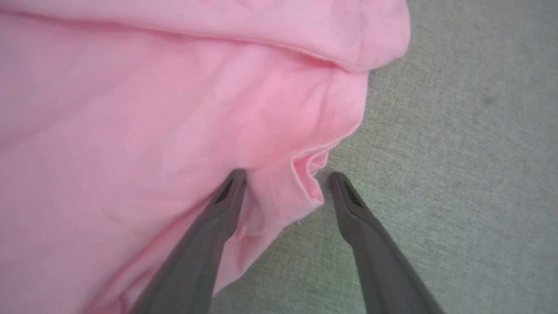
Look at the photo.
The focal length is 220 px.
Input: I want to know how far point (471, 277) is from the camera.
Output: approximately 4 in
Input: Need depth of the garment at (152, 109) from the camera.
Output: approximately 4 in
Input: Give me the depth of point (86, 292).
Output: approximately 4 in
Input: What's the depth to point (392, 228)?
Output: approximately 4 in
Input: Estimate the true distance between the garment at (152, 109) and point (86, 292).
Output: approximately 4 in
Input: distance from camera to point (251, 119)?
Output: approximately 4 in
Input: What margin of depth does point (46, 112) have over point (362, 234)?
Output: approximately 1 in
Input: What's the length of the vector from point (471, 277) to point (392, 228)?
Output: approximately 2 in
